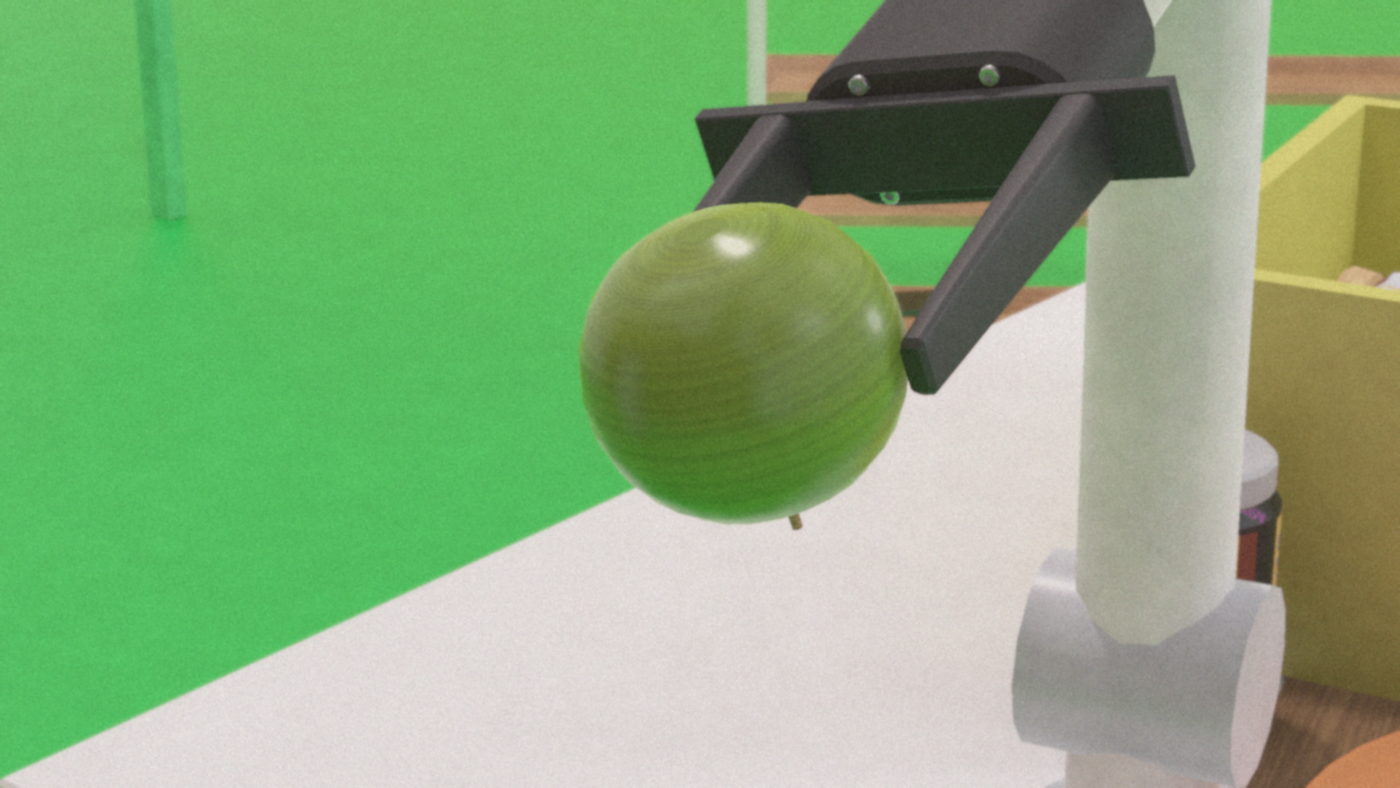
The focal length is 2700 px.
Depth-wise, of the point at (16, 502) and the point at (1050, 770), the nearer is the point at (1050, 770).
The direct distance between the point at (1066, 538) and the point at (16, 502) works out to one hundred ninety-four centimetres.
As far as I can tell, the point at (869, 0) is five hundred twenty-eight centimetres from the camera.
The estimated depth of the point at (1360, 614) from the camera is one hundred ten centimetres.
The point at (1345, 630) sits one hundred ten centimetres from the camera.
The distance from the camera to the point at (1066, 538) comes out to one hundred twenty-six centimetres.
